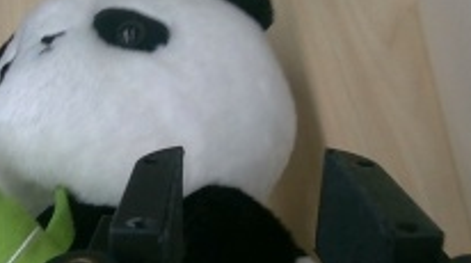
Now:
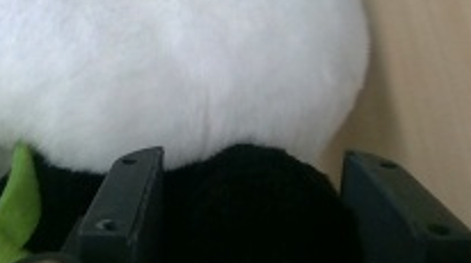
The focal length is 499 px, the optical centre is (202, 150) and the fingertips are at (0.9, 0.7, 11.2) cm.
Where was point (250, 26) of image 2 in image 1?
[215, 107]
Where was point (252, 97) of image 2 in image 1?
[217, 153]
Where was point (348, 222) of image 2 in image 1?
[288, 240]
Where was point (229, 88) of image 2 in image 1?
[202, 147]
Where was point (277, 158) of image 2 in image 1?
[238, 193]
